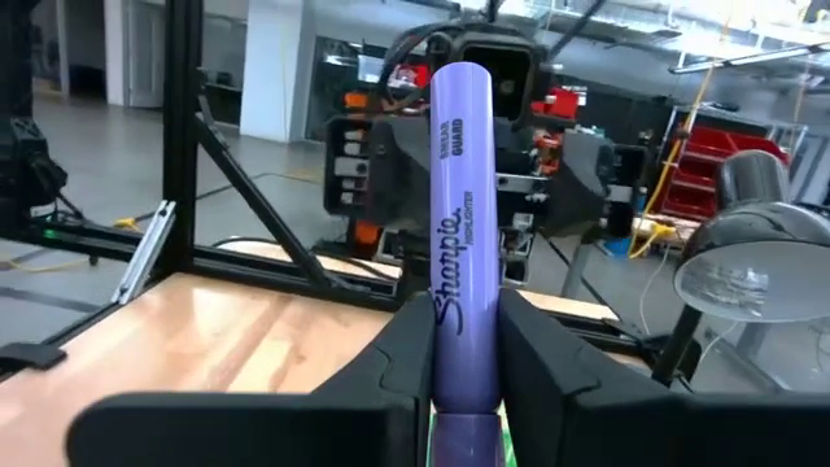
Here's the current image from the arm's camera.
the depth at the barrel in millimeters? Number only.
92

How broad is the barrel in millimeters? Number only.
16

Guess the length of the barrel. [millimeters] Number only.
87

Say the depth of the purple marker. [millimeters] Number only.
104

